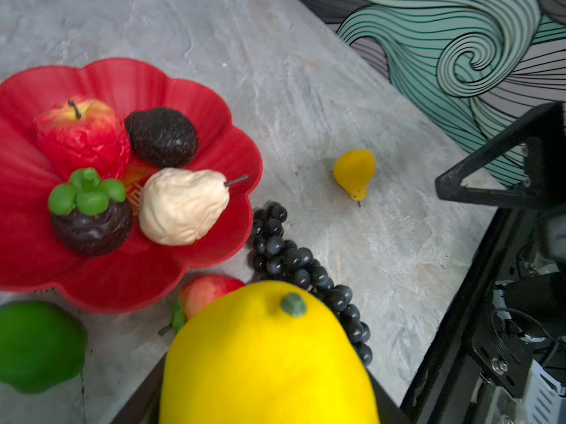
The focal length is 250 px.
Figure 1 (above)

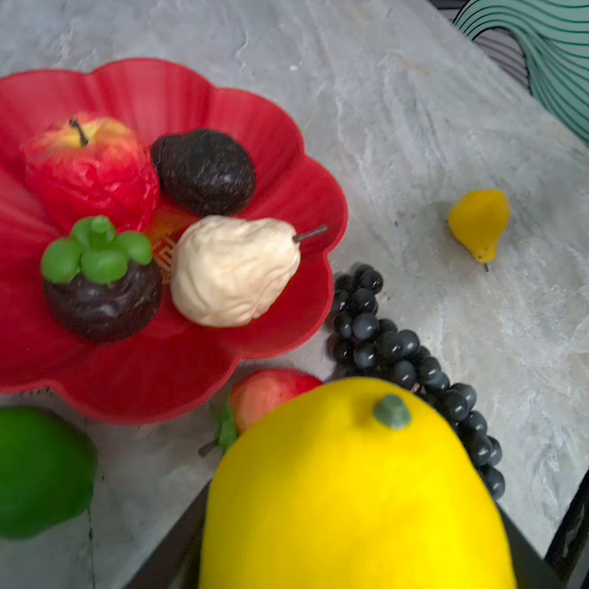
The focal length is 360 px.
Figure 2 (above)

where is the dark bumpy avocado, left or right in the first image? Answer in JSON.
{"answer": "left"}

